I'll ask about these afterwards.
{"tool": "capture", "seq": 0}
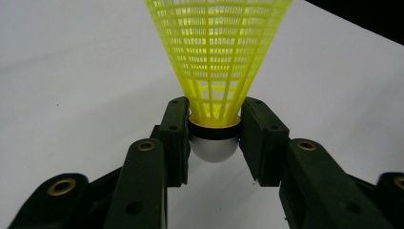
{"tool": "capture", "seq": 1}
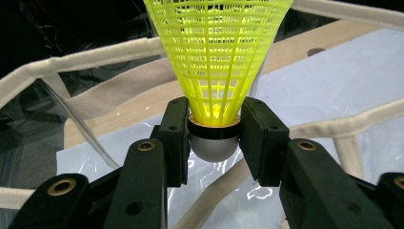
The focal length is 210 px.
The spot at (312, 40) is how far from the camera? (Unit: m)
From the viewpoint of this photo, the spot at (312, 40) is 0.484 meters away.

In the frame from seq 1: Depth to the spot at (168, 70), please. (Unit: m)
From where the picture was taken, the spot at (168, 70) is about 0.201 meters away.

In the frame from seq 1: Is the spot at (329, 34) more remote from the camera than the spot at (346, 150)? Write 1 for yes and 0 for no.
1

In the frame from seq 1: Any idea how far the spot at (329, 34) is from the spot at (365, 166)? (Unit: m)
The spot at (329, 34) and the spot at (365, 166) are 0.349 meters apart.

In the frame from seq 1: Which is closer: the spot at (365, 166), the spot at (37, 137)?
Of the spot at (37, 137) and the spot at (365, 166), the one nearer the lens is the spot at (365, 166).

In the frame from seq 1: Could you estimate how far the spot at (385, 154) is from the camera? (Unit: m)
The depth of the spot at (385, 154) is 0.283 meters.

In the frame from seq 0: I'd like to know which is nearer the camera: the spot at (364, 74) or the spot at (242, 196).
Looking at the spot at (364, 74) and the spot at (242, 196), what sits nearer the lens is the spot at (242, 196).

